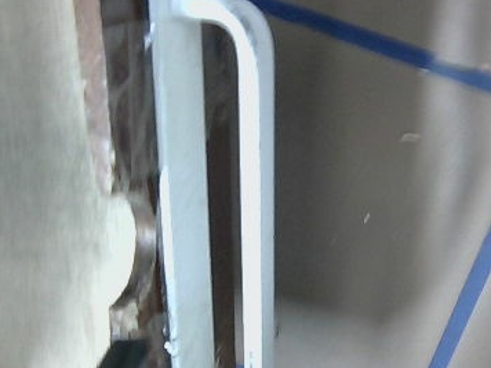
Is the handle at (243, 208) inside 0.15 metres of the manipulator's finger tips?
Yep
